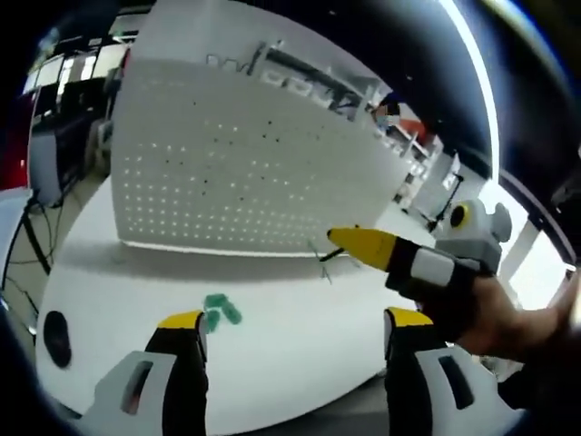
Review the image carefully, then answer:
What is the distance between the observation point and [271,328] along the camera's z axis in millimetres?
331

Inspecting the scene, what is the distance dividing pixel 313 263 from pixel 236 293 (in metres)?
0.255

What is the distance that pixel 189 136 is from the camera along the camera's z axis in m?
0.255

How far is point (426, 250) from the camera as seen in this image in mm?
112

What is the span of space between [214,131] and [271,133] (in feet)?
0.321

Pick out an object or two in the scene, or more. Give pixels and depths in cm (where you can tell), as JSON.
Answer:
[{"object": "mounting plate", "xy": [245, 163], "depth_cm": 32.6}, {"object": "hook", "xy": [325, 259]}]

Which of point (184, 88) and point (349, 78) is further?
point (349, 78)

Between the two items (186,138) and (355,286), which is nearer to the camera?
(186,138)

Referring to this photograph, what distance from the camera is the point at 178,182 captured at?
29.4 cm

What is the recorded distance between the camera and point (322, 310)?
1.368 ft

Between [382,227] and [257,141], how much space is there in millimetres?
999

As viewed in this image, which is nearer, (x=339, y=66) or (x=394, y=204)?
(x=394, y=204)

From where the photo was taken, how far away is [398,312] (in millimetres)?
88

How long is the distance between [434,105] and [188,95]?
412.6 centimetres

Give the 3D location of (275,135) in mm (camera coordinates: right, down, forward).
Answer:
(-31, -150, 312)

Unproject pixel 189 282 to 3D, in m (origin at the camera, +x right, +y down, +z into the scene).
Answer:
(-0.208, 0.121, 0.333)

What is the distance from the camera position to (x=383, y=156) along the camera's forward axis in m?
0.436

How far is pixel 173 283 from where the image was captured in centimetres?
31.3
